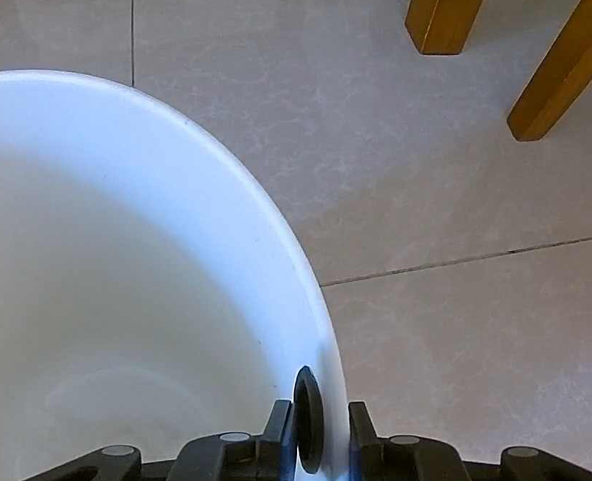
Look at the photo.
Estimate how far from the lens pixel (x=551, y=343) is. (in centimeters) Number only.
42.0
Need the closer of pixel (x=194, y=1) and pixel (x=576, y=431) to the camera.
pixel (x=576, y=431)
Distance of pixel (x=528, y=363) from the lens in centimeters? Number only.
41.1
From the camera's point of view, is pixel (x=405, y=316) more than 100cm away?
No.
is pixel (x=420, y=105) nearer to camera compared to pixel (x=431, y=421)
No.
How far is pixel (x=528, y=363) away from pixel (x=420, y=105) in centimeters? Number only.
28.7
